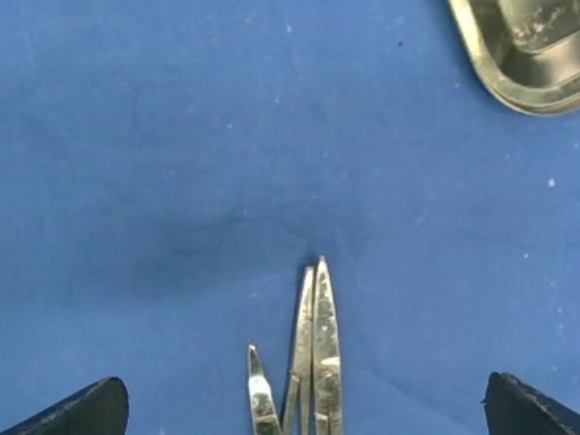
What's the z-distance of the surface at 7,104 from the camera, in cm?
About 20.1 centimetres.
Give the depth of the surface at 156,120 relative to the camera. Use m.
Roughly 0.208 metres.
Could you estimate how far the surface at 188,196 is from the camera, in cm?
Its depth is about 21.4 centimetres.
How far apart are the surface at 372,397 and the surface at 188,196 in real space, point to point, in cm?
It's about 10.7 centimetres.
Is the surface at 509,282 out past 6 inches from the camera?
Yes.
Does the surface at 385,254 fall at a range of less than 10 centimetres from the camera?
No.
